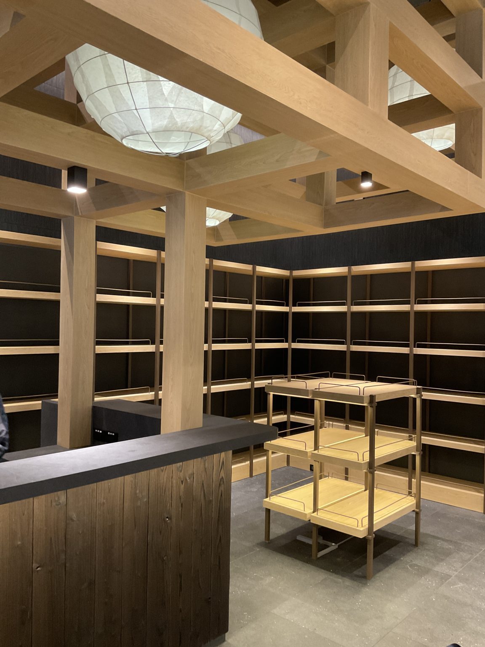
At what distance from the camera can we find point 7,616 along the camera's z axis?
176 cm

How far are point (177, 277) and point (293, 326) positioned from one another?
4387 mm

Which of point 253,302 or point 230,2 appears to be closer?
point 230,2

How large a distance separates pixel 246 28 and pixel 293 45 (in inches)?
21.7

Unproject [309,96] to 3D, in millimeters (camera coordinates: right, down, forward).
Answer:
(157, -533, 1242)

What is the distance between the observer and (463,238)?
202 inches

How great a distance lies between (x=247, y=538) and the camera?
4031 mm

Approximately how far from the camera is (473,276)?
5.11 metres

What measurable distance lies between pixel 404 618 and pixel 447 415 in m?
2.65

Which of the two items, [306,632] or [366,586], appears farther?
[366,586]

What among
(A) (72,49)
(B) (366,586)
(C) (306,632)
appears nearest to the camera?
(A) (72,49)

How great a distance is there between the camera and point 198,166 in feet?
7.36

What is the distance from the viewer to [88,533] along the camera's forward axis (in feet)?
6.52

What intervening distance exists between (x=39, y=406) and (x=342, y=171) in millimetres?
4273

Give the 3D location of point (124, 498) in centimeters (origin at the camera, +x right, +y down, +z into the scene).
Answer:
(-47, 70, 211)

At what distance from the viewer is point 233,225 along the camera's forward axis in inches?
139

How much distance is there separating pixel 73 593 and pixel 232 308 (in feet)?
12.5

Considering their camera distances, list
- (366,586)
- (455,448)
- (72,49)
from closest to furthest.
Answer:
(72,49) < (366,586) < (455,448)

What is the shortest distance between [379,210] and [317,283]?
3.63m

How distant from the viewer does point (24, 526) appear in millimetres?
1797

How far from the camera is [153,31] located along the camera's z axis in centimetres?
90

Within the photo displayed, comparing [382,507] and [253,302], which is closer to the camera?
[382,507]

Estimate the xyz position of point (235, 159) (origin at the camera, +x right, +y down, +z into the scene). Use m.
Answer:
(-0.03, -0.63, 2.04)
